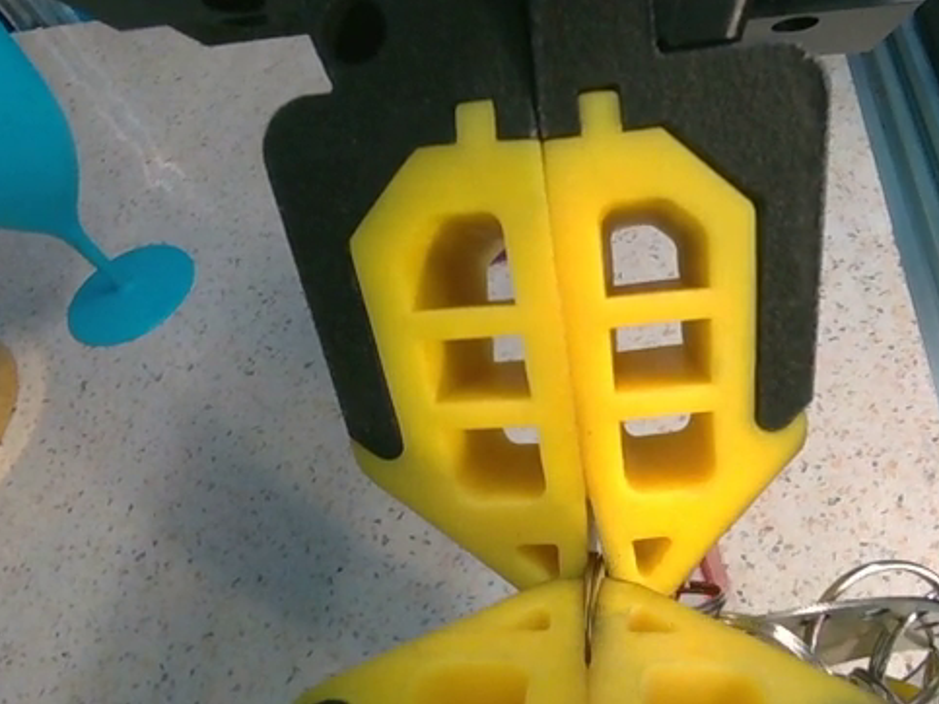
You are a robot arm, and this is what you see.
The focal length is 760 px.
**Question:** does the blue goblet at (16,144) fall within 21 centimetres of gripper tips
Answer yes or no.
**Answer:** no

